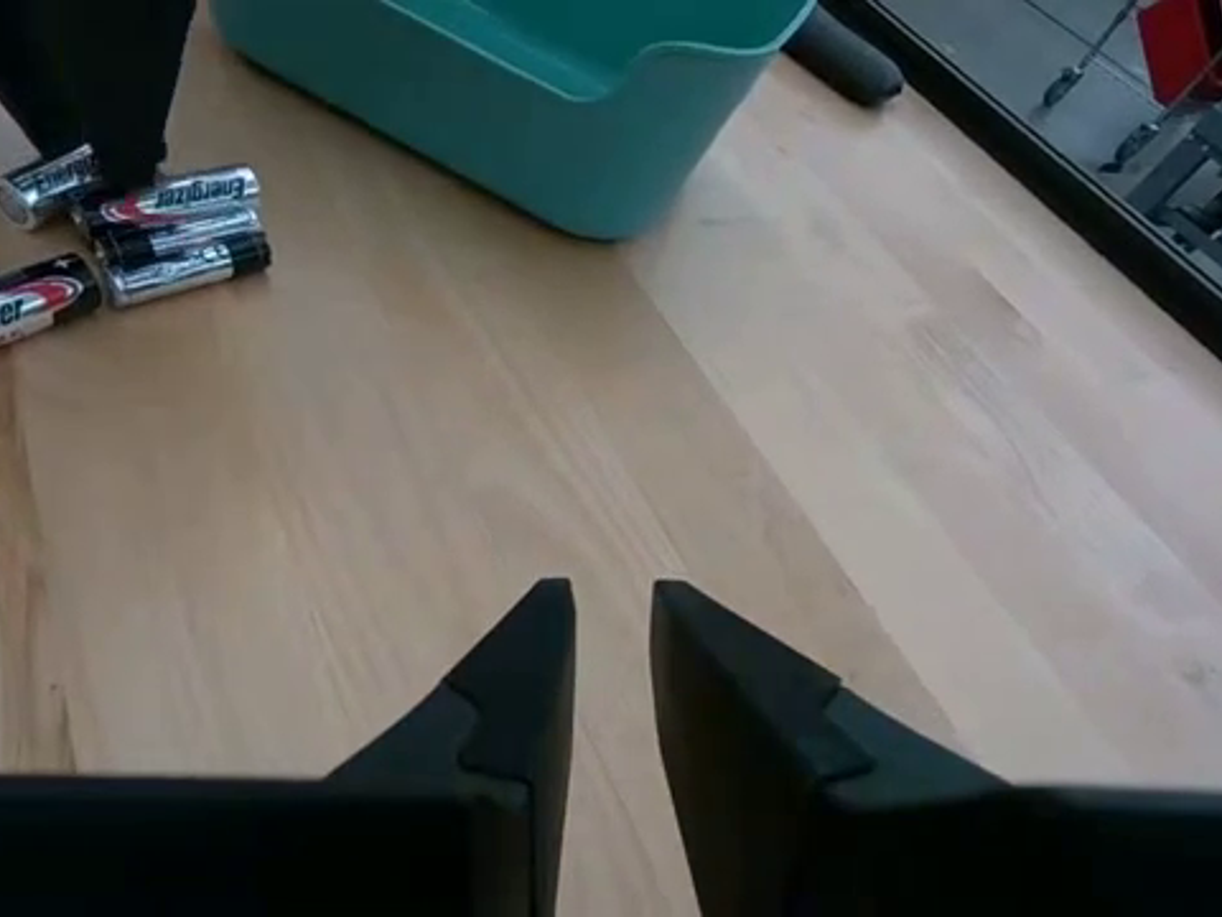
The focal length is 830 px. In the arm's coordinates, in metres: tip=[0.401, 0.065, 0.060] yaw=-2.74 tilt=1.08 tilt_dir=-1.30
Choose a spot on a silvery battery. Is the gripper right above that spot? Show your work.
Silvery battery: pixel (36, 192)
Spot straight below the gripper: (504, 789)
Error right in the picture: about -0.132 m
Error up in the picture: about 0.133 m
Picture right, in the arm's axes = (cos(yaw), sin(yaw)) = (cos(-2.74), sin(-2.74)) = (-0.920, -0.391)
Picture up, in the arm's axes = (-sin(yaw), cos(yaw)) = (0.391, -0.920)
Move = error right * picture right + error up * picture up = -0.132 * (-0.920, -0.391) + 0.133 * (0.391, -0.920) = (0.173, -0.071) m
Target = tip + move = (0.401, 0.065) + (0.173, -0.071) = (0.574, -0.006) m
Length of the move = sqrt(0.173^2 + (-0.071)^2) = 0.187 m
Lined up (within 0.02 m)? 0.187 >= 0.02, so no
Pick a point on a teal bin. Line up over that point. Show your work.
Teal bin: pixel (563, 98)
Spot straight below the gripper: (504, 789)
Error right in the picture: about 0.001 m
Error up in the picture: about 0.183 m
Picture right, in the arm's axes = (cos(yaw), sin(yaw)) = (cos(-2.74), sin(-2.74)) = (-0.920, -0.391)
Picture up, in the arm's axes = (-sin(yaw), cos(yaw)) = (0.391, -0.920)
Move = error right * picture right + error up * picture up = 0.001 * (-0.920, -0.391) + 0.183 * (0.391, -0.920) = (0.071, -0.169) m
Target = tip + move = (0.401, 0.065) + (0.071, -0.169) = (0.472, -0.104) m
Length of the move = sqrt(0.071^2 + (-0.169)^2) = 0.183 m
Lined up already (within 0.02 m)? 0.183 >= 0.02, so no
